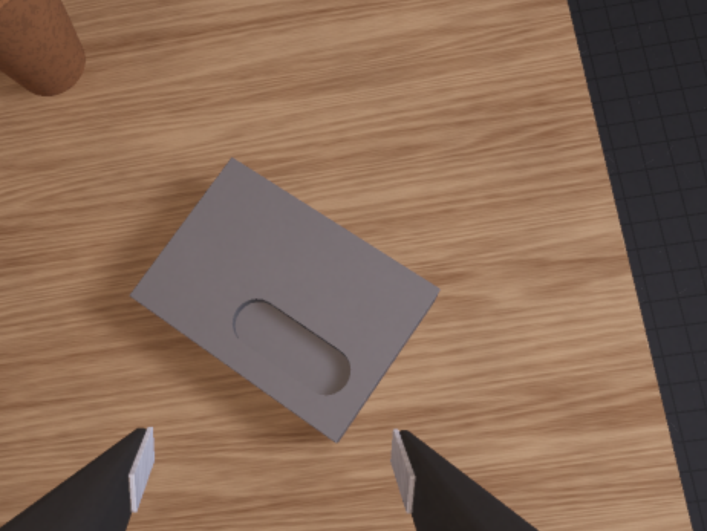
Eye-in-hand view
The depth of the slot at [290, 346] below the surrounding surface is 0.3 inches.
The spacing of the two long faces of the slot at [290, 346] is 1.1 inches.
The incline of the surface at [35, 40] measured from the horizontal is 83 deg.
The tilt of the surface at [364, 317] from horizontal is 0 deg.
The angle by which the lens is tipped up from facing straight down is 16 deg.
